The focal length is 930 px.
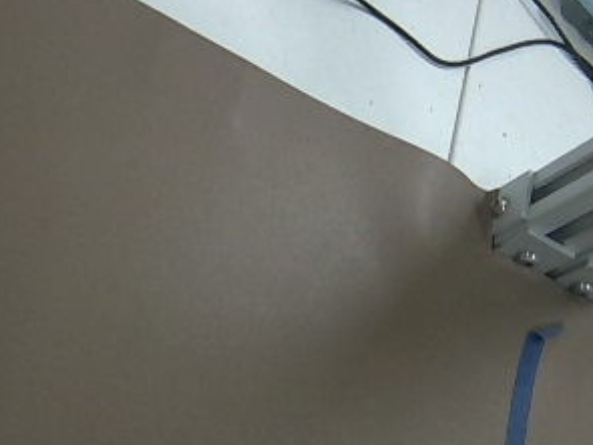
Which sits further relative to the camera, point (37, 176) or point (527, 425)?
point (527, 425)

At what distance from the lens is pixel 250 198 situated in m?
0.369

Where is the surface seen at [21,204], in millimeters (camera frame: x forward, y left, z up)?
(321, 95, 6)

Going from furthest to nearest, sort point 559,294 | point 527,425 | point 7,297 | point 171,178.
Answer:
1. point 559,294
2. point 527,425
3. point 171,178
4. point 7,297

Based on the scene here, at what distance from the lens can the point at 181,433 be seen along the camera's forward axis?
1.041 ft

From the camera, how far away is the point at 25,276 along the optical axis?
31.2 centimetres

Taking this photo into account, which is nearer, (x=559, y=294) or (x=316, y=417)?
(x=316, y=417)

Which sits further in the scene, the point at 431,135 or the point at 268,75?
the point at 431,135

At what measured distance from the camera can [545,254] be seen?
0.411 m

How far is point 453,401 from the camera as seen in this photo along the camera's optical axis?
0.380m

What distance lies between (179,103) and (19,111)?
0.212 feet

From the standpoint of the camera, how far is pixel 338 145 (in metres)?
0.401

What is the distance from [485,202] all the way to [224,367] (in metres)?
0.156

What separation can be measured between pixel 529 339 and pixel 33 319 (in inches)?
8.60

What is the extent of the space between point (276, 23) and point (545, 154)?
0.665 ft

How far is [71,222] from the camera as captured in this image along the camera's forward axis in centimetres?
32.8

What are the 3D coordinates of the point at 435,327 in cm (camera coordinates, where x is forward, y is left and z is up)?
(39.0, -5.8, -4.4)

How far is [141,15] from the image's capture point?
377mm

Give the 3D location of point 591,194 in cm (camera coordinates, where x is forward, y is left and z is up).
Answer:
(37.7, -11.6, 1.1)

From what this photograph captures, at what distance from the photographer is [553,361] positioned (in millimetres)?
416

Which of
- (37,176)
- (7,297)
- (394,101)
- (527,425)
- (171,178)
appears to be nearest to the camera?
(7,297)

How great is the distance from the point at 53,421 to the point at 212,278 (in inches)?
3.22

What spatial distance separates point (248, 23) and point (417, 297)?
22.7 cm
